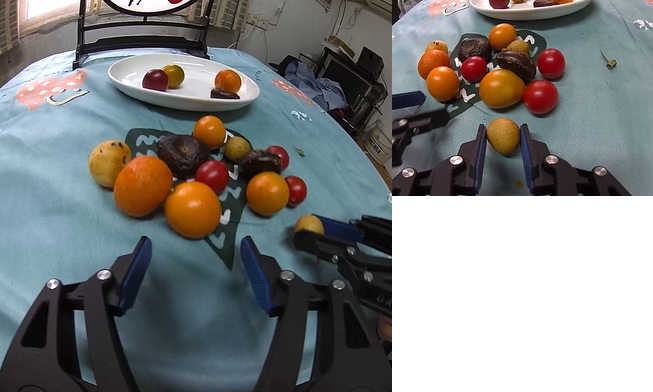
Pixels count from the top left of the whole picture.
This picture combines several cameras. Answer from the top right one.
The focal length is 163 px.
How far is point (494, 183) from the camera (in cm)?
11.2
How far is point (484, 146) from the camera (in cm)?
10.1
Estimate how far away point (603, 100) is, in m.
0.130
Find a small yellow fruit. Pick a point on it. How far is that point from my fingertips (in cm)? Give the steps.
Where the fingertips would meet: pixel (505, 133), depth ~ 12.9 cm
Small yellow fruit: pixel (503, 136), depth ~ 11.2 cm
Ahead = object depth - fingertip depth = 11.2 - 12.9 = -1.7 cm
Right of the fingertips ~ -0.2 cm
Down from the fingertips ~ -0.2 cm
Total distance = sqrt(ahead**2 + right**2 + down**2) = sqrt((-1.7)**2 + (-0.2)**2 + (-0.2)**2) = 1.7 cm
